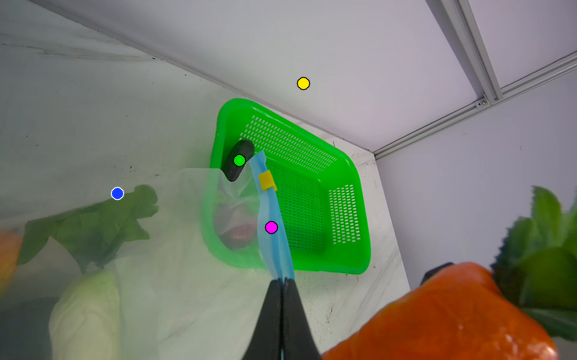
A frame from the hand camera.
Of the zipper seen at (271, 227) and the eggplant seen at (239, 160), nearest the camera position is the zipper.
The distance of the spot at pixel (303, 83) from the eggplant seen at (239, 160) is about 0.271 meters.
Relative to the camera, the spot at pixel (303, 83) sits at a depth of 0.515 meters.
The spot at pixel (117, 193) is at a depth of 0.287 meters.
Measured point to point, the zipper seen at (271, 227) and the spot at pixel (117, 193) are 0.289 meters apart.
